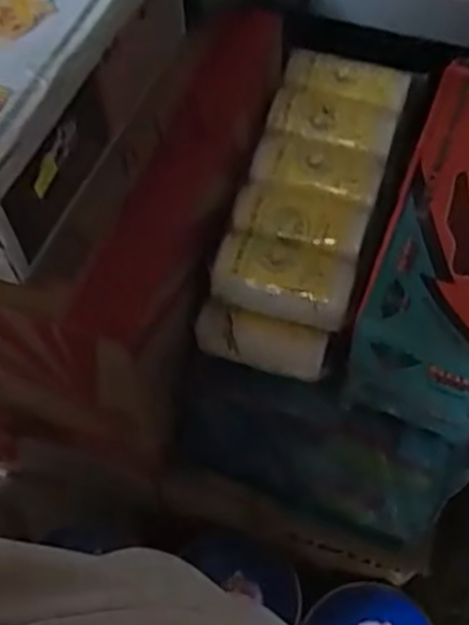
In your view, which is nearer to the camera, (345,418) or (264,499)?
(345,418)

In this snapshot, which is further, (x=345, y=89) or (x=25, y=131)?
(x=345, y=89)

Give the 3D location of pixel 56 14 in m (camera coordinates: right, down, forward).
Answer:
(-0.098, -0.163, 0.465)

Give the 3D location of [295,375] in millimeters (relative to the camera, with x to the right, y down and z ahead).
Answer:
(42, 44, 530)

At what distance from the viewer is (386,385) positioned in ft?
1.626

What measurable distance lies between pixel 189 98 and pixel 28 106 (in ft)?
0.386

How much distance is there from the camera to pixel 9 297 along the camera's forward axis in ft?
1.487

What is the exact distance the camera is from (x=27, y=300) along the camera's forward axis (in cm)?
45.1

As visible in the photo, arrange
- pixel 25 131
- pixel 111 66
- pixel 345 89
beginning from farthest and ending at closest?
pixel 345 89, pixel 111 66, pixel 25 131

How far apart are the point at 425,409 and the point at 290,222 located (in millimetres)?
152

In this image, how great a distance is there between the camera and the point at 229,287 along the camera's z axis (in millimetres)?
511

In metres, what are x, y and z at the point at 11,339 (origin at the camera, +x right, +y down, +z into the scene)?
(-0.134, 0.018, 0.479)

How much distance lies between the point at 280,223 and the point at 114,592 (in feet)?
0.955

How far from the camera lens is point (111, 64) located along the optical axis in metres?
0.464

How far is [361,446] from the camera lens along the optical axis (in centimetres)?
52.7

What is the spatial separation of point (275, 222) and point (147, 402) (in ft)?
0.480

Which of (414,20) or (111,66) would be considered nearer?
(111,66)

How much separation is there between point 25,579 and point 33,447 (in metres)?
0.345

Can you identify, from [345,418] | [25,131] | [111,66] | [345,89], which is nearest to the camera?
[25,131]

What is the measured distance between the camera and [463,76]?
602 millimetres

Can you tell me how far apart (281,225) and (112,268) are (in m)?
0.123

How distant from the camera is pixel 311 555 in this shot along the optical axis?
24.67 inches

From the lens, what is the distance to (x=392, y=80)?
0.596 metres
